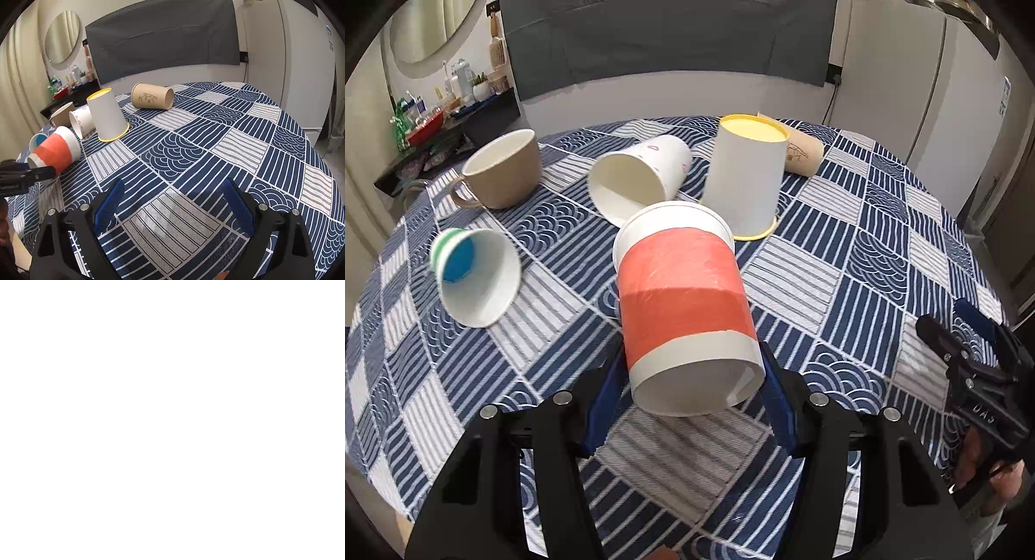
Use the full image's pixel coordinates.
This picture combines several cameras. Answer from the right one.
For the orange-banded cup @ (685,305), the width is 5.3 cm.
Relative to the camera, the tan mug @ (502,170) sits at a depth of 20.8 cm.
Of the white paper cup @ (642,176) and the brown paper cup @ (804,153), the one nearer the lens is the white paper cup.
